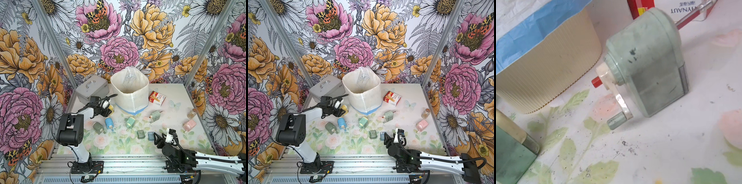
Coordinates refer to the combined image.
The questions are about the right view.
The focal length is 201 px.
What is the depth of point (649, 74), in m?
0.19
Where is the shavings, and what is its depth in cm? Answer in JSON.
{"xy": [627, 143], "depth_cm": 22.1}
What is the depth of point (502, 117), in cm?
22.9
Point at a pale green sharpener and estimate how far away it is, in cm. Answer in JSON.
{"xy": [646, 69], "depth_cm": 18.5}
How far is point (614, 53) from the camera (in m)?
0.18
